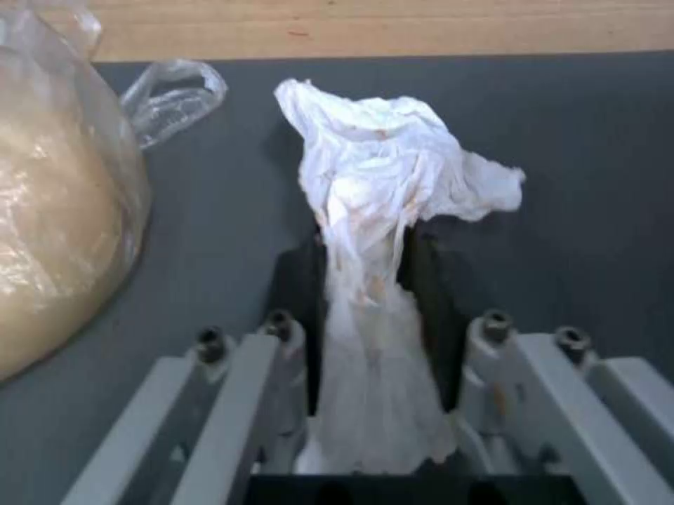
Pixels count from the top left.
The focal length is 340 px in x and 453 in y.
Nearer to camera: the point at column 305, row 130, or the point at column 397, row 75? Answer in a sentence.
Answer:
Of the point at column 305, row 130 and the point at column 397, row 75, the lower depth value goes to the point at column 305, row 130.
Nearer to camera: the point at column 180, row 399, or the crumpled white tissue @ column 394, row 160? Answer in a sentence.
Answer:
Of the point at column 180, row 399 and the crumpled white tissue @ column 394, row 160, the lower depth value goes to the point at column 180, row 399.
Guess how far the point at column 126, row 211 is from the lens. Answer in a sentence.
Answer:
The depth of the point at column 126, row 211 is 0.121 meters.
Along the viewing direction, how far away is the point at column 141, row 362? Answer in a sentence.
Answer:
Along the camera's viewing axis, the point at column 141, row 362 is 0.112 meters out.
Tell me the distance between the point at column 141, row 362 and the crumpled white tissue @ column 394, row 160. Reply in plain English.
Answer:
Straight-line distance, the point at column 141, row 362 to the crumpled white tissue @ column 394, row 160: 0.103 meters.
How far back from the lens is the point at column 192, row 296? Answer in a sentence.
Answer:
The range from the camera to the point at column 192, row 296 is 0.122 meters.
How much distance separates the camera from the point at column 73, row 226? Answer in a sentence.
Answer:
The camera sees the point at column 73, row 226 at a depth of 0.103 meters.
